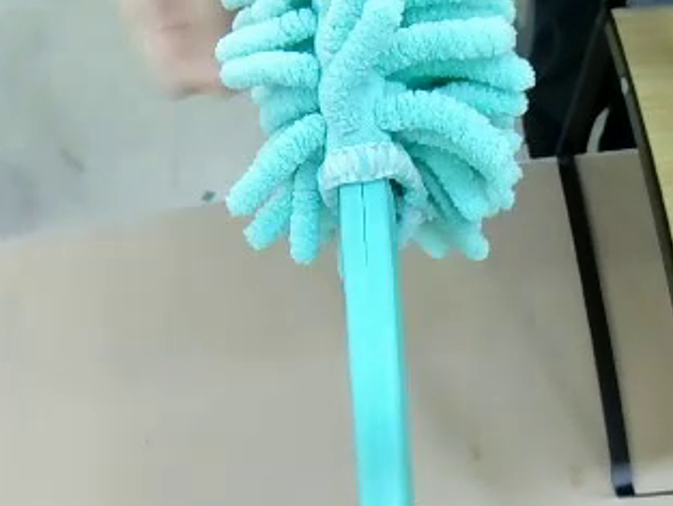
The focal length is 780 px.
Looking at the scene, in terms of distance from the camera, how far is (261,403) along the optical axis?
44.2 centimetres

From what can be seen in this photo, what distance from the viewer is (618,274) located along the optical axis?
1.443 ft

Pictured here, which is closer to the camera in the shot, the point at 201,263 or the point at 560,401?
the point at 560,401

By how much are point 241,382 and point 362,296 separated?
0.33 metres

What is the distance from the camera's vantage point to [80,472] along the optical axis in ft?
1.45

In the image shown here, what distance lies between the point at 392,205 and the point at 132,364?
363mm

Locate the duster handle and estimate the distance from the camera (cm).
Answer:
[377, 436], 12.8 cm

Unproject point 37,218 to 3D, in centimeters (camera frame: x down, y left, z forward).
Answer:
(-8.1, 61.6, 153.8)

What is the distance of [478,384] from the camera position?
0.43m

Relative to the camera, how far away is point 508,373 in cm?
42.9

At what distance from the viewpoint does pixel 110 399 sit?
1.493 feet

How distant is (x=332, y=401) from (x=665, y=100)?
24.5 centimetres

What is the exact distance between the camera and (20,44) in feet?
5.60

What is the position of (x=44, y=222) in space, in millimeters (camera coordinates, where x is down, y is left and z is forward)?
(-71, 599, 1532)

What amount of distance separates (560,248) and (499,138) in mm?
329

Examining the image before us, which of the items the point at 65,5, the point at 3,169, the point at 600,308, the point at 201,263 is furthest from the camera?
the point at 65,5

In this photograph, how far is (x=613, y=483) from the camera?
40.0 cm

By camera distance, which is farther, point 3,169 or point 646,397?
point 3,169
